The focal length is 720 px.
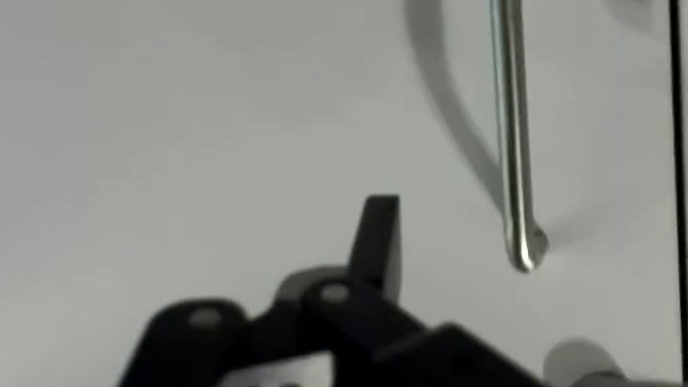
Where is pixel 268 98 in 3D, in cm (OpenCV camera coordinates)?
(-2.3, -3.0, 23.1)

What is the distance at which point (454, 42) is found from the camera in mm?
210

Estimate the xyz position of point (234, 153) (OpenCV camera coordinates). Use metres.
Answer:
(-0.034, -0.013, 0.238)

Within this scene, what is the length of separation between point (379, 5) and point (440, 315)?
3.84 inches

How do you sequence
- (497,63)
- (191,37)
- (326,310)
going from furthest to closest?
(191,37) → (497,63) → (326,310)

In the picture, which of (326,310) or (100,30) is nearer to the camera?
(326,310)

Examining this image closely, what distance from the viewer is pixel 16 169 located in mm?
260

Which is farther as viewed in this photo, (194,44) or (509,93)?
(194,44)

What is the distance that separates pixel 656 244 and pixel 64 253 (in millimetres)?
193

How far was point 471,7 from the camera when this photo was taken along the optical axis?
206mm

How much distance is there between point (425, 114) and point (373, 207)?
7.6 centimetres

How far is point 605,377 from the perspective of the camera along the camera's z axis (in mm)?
214

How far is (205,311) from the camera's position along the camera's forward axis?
11.5 cm

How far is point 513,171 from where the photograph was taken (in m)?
0.20

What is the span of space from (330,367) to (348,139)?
121mm

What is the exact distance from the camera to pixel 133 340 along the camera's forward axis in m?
0.26

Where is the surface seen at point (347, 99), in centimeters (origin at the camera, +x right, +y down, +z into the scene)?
(0.1, -2.9, 22.3)

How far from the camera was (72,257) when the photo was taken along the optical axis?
10.31 inches

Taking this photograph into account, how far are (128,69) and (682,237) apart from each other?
180mm

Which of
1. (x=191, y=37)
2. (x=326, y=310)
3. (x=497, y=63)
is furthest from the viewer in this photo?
(x=191, y=37)

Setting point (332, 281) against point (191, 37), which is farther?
point (191, 37)

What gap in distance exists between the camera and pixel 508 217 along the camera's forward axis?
0.20 metres

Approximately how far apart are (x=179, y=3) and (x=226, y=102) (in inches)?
1.32
